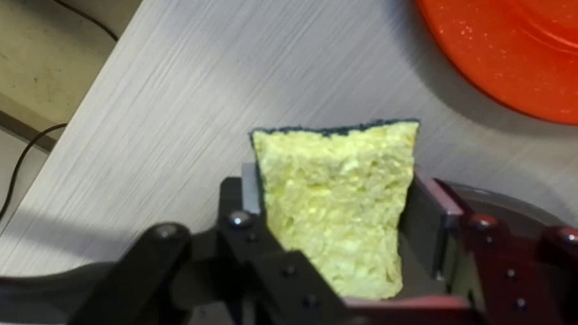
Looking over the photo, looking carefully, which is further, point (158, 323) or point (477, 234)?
point (477, 234)

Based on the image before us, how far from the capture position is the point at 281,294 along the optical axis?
8.9cm

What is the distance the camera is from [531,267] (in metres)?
0.10

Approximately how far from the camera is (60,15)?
113.6cm

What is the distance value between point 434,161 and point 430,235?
17.1cm

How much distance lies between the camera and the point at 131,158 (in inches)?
11.04

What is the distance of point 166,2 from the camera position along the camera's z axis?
23.5 cm

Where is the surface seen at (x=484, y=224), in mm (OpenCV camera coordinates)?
(49, 16, 126)

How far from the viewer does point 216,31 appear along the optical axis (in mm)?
245

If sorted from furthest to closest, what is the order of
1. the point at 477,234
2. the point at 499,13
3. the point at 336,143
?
the point at 499,13 → the point at 336,143 → the point at 477,234

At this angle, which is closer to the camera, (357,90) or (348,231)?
(348,231)

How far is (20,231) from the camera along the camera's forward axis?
0.30 metres

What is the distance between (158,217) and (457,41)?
204 millimetres

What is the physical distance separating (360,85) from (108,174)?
0.530 ft

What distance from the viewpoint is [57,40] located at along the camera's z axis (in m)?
1.17

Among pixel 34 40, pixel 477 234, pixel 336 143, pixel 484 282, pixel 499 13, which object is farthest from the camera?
pixel 34 40

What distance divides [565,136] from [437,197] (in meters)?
0.21

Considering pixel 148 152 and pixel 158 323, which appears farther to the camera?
pixel 148 152

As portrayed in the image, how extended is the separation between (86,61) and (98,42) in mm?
64

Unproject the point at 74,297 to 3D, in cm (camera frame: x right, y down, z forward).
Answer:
(-11.9, 7.5, 25.4)

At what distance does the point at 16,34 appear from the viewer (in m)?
1.14

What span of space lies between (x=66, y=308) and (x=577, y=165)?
0.32 metres

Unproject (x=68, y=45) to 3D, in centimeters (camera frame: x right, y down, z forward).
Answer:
(-58.1, -31.0, 117.9)
